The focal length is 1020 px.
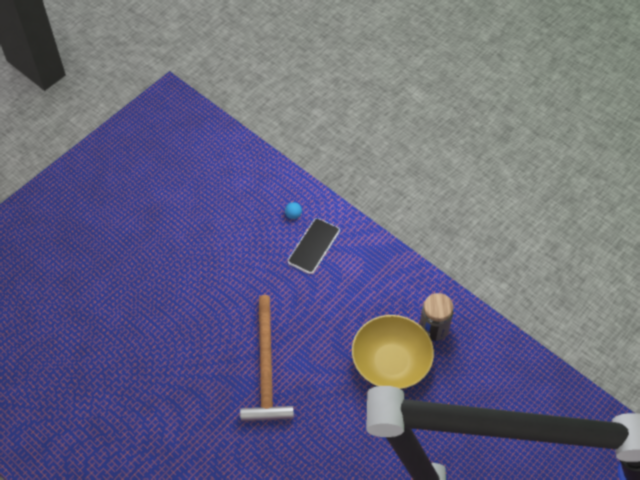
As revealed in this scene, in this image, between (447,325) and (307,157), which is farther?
(307,157)

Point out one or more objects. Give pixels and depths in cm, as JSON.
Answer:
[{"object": "phone", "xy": [313, 246], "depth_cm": 237.8}, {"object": "jar", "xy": [437, 316], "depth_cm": 217.3}]

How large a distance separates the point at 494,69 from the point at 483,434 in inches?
91.36

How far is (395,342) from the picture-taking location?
7.393 feet

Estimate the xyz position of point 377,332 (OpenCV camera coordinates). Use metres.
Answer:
(0.126, 0.203, 2.251)

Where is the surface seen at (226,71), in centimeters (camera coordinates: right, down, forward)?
(-34.3, -61.8, 376.1)

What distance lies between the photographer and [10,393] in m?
2.190

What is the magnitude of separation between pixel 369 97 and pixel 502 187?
0.593m

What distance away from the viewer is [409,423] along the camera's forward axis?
5.426 feet

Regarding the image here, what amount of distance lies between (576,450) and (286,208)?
2.767 ft

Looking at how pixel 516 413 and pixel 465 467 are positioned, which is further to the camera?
pixel 465 467

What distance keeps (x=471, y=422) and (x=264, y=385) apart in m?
0.622

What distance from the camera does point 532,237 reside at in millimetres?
3390

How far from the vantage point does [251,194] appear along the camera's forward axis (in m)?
2.464

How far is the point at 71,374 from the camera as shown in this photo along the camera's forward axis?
7.265 feet

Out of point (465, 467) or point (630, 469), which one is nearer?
point (630, 469)

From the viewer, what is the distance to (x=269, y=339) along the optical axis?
2237 mm

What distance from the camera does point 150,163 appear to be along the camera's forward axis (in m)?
2.510
